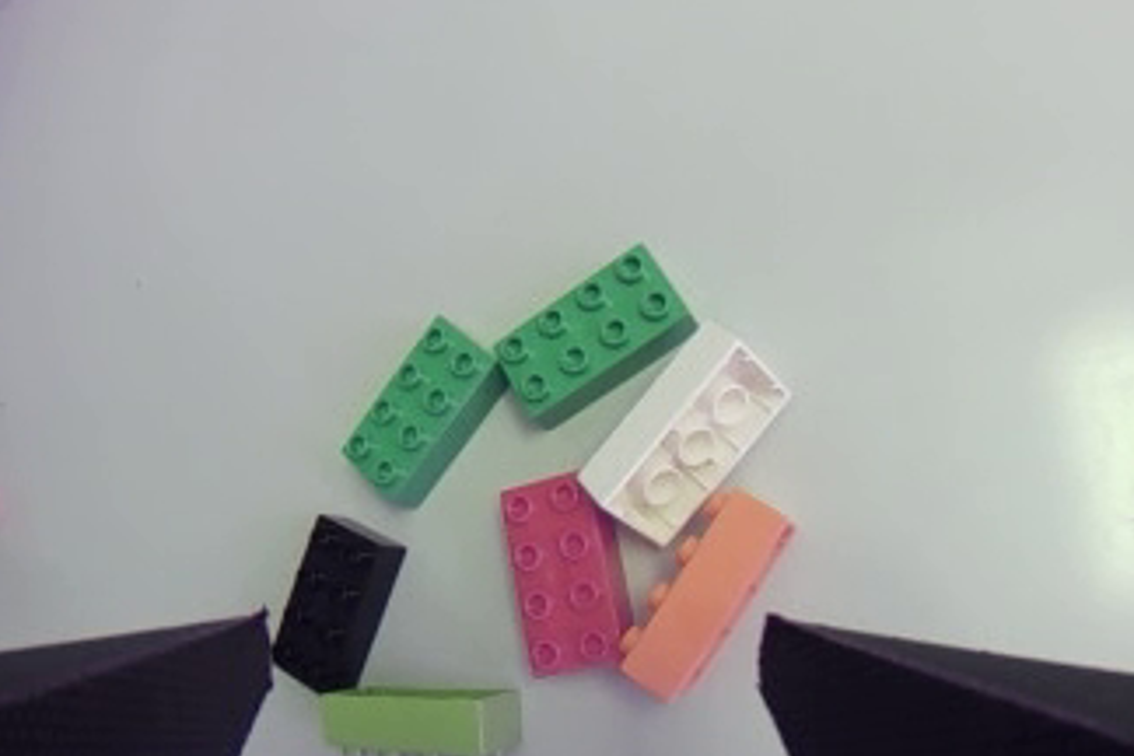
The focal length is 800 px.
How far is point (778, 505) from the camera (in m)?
0.243
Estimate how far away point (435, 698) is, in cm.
25.0
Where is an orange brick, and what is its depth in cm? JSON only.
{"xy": [670, 645], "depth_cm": 21.8}
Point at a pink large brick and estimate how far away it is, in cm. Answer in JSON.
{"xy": [575, 614], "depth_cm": 24.3}
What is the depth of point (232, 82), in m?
0.394
